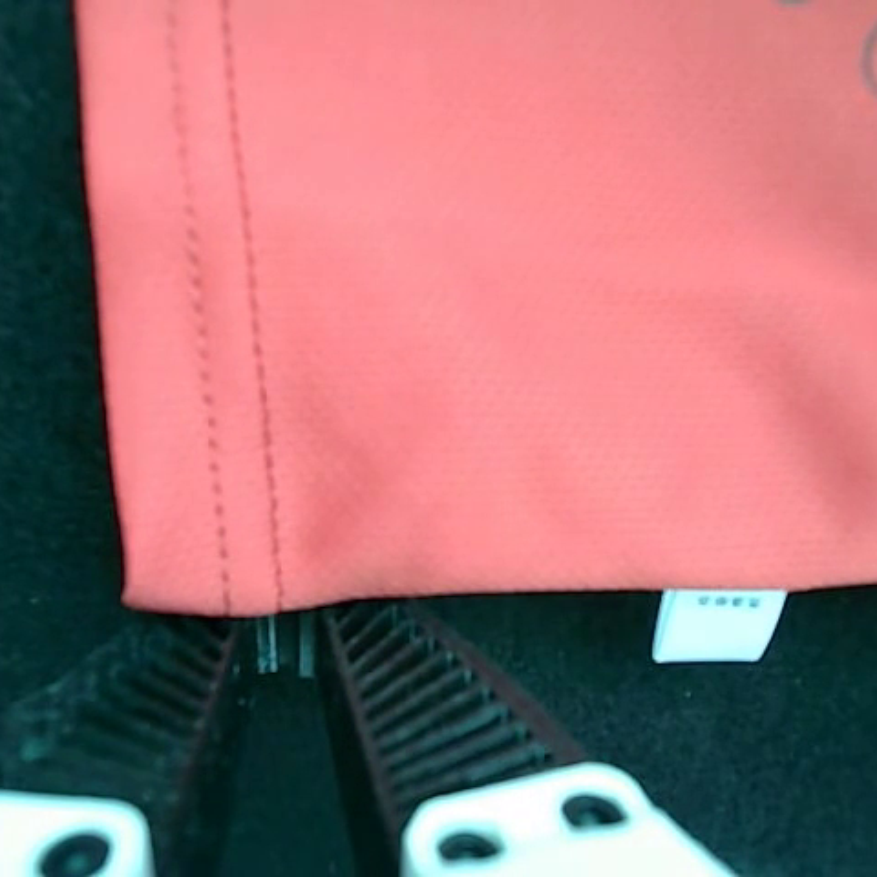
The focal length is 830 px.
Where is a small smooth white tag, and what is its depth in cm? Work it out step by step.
Pixel: (718, 623)
Edges: (655, 626), (775, 626)
Span in pixels = 775 - 655 = 120 px
Actual span ~ 1.7 cm
Depth = focal length * actual span / span in pixels = 830 * 1.7 / 120 = 11.8 cm
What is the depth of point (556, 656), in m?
0.12
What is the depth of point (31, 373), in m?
0.11
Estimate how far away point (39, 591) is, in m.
0.12
